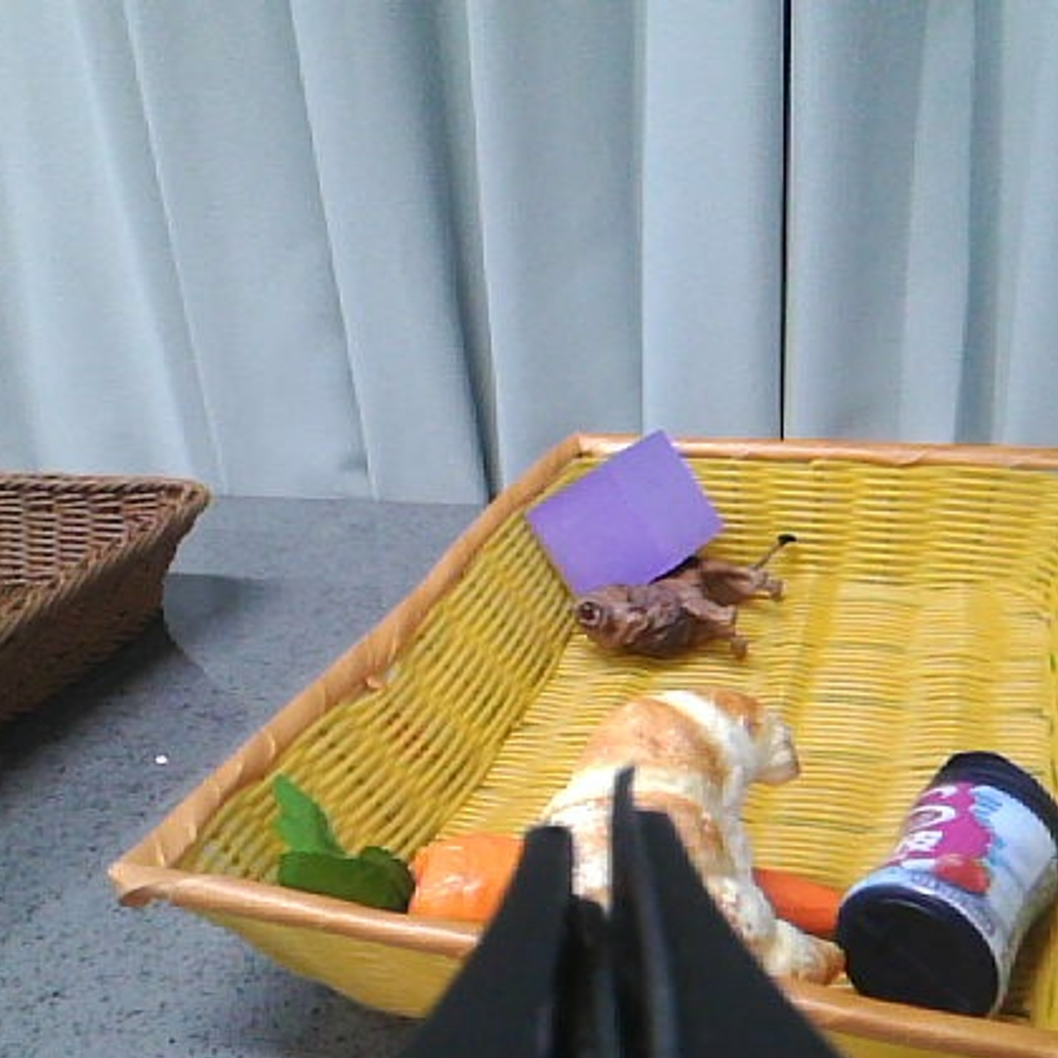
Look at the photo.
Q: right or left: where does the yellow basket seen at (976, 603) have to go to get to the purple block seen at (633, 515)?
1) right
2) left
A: 2)
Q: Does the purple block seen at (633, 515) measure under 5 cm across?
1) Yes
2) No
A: 2)
